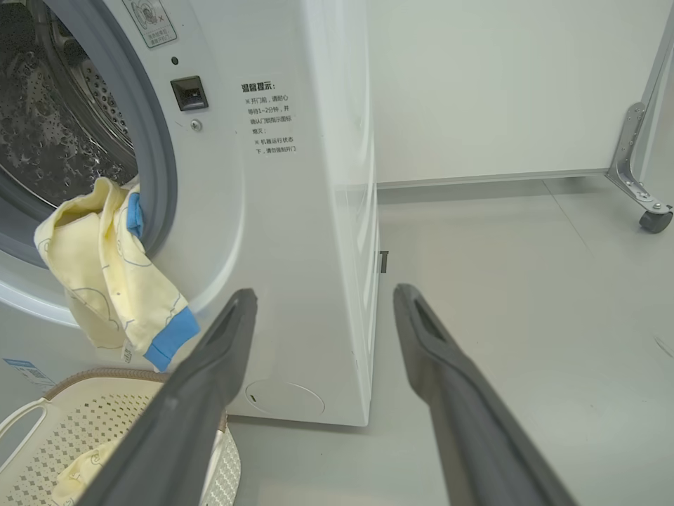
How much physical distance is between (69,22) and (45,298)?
0.36 metres

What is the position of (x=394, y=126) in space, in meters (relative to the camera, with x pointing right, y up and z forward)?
(0.131, 0.286, 0.780)

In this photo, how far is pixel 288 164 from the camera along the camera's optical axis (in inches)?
9.67

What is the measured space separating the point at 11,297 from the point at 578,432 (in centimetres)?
77.0

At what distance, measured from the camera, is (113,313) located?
340 millimetres

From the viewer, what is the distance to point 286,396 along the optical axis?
46.0 cm

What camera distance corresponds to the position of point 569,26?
2.115 ft

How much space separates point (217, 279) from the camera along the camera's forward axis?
1.127ft

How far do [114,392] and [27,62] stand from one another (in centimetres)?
52.9

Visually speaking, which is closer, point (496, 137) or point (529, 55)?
point (529, 55)

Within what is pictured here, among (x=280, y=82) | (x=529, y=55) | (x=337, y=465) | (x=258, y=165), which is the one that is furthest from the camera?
(x=529, y=55)

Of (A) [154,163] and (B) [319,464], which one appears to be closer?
(A) [154,163]

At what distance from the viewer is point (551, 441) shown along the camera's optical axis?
0.47 m

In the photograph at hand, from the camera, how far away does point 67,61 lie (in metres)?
0.56

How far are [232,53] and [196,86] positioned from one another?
1.93 inches

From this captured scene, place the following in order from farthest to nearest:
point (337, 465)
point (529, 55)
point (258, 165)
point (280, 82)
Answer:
point (529, 55) → point (337, 465) → point (258, 165) → point (280, 82)

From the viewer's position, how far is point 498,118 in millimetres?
758

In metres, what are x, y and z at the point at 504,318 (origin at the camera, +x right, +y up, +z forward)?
(0.303, -0.118, 0.631)

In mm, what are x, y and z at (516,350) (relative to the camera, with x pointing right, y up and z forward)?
(298, -161, 580)

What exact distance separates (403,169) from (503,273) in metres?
0.33

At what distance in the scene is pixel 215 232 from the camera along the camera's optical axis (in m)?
0.32

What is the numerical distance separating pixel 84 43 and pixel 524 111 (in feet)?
2.61
